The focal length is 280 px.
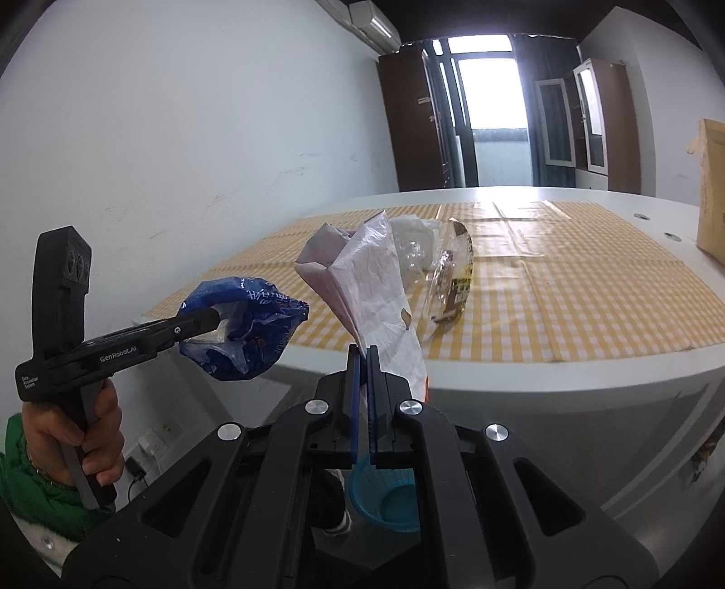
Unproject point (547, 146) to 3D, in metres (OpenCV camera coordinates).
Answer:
(2.262, -1.714, 2.473)

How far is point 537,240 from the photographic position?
0.484 meters

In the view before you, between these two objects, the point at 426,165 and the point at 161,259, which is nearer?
the point at 161,259

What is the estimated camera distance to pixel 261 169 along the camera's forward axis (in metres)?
0.993

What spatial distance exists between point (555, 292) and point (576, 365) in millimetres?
148

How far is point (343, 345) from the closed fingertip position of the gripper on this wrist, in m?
0.189

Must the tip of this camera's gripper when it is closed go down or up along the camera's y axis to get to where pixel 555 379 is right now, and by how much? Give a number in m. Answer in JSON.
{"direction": "down", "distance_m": 0.046}

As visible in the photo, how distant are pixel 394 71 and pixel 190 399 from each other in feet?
9.474

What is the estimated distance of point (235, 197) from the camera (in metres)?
0.892

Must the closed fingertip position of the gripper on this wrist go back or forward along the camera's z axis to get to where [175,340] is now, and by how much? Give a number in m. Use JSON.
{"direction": "forward", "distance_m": 0.037}

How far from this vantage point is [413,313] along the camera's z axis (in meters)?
0.347

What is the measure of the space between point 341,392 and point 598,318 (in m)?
0.329

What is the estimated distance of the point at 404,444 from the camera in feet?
0.228

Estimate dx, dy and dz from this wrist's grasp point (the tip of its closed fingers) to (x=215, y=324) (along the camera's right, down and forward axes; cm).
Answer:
(-11.7, -0.7, 7.1)

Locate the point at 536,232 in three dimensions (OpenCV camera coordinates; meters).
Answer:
(0.399, -0.127, 0.530)

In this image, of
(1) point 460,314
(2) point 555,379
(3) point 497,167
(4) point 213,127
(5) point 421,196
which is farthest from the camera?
(3) point 497,167

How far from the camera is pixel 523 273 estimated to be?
0.377m

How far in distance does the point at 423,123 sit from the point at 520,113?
71.01 inches

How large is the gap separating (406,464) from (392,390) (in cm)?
3.0

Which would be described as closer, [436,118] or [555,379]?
[555,379]

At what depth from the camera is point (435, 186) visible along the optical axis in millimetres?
2487

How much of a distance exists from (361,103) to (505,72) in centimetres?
246.9

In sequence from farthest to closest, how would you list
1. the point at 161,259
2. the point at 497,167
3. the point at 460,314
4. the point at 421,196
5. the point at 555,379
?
the point at 497,167 → the point at 421,196 → the point at 161,259 → the point at 460,314 → the point at 555,379

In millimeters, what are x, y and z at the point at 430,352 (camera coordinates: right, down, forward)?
(72, 66, 275)

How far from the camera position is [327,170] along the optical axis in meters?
1.444

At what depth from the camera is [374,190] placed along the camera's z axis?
206.8 cm

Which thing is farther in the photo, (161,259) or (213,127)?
(213,127)
